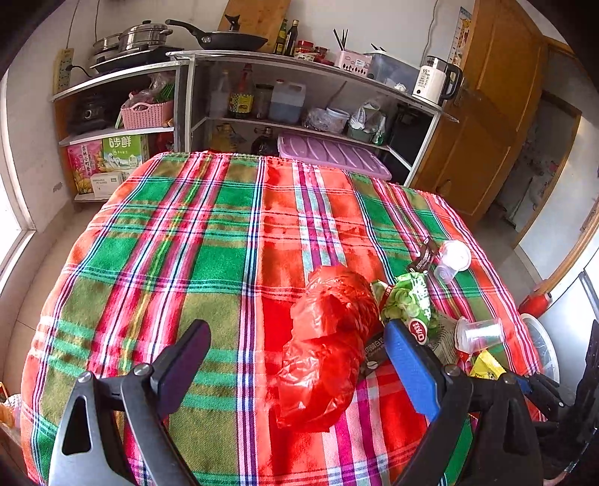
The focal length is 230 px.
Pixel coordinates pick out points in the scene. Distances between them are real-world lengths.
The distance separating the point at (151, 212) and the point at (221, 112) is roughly 37.7 inches.
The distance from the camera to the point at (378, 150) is 46.2 inches.
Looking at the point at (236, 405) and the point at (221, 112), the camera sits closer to the point at (236, 405).
